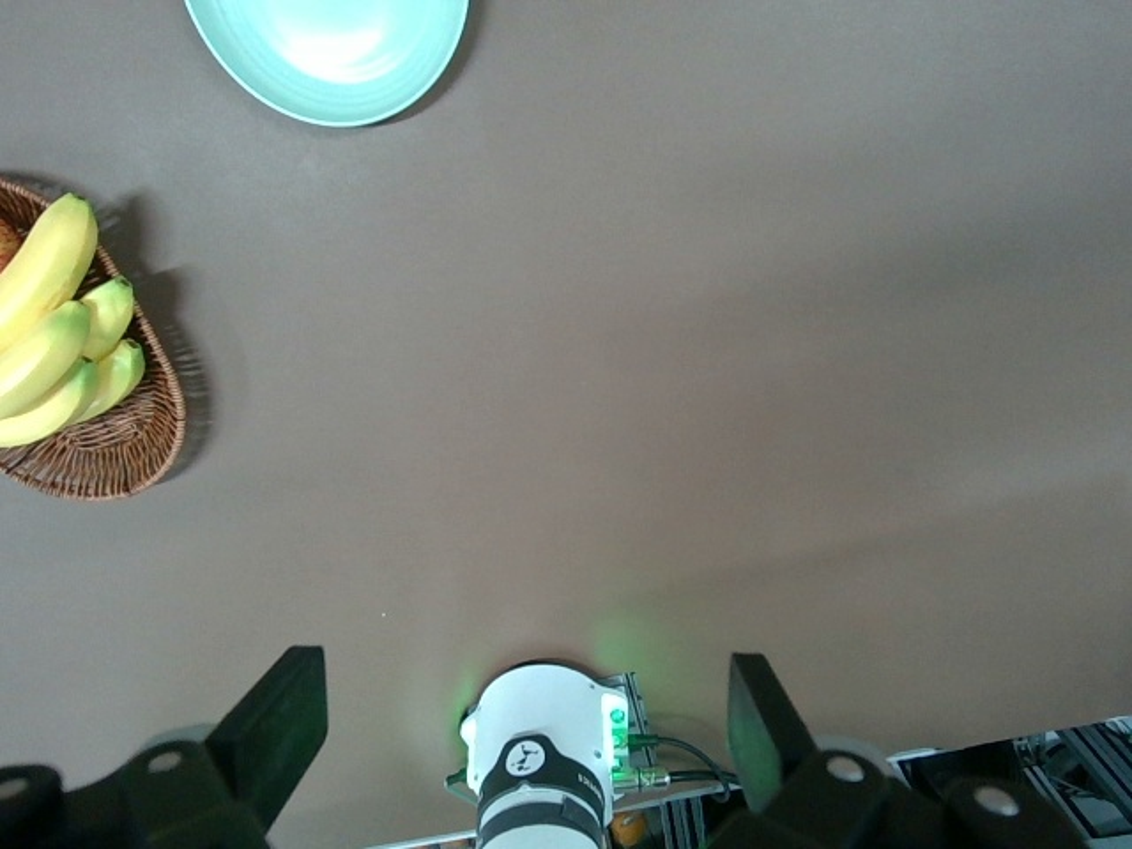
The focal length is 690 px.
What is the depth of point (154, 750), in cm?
10.6
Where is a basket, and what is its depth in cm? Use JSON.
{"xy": [103, 458], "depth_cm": 61.8}
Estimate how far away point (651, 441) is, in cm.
63.3
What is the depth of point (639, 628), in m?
0.721
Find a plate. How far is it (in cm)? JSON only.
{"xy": [331, 62], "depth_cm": 49.9}
